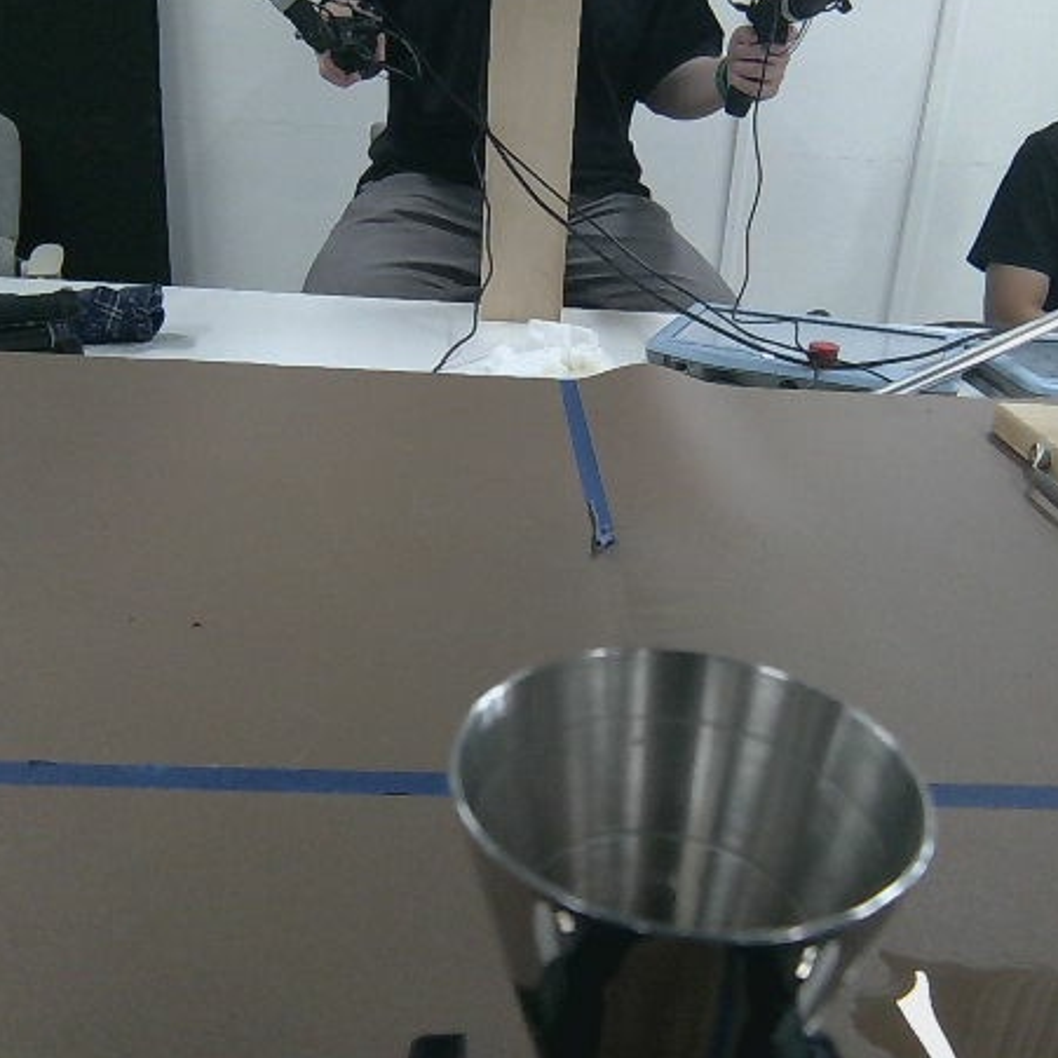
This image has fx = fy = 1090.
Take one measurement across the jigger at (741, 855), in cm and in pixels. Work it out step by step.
Physical size ~ 4.7 cm
Edges: (475, 855), (930, 855)
Size in the image = 930 - 475 = 455 px
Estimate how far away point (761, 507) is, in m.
0.49
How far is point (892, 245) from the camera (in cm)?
256.3
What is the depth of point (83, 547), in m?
0.41
